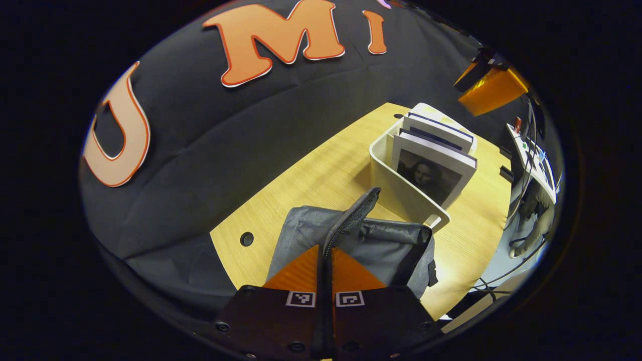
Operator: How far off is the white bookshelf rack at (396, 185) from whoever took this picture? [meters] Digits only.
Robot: 0.331
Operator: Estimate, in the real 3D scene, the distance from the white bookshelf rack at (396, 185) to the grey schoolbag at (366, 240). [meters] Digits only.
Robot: 0.169
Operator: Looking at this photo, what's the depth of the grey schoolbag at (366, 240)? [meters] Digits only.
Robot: 0.363
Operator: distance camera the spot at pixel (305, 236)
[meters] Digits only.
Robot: 0.399
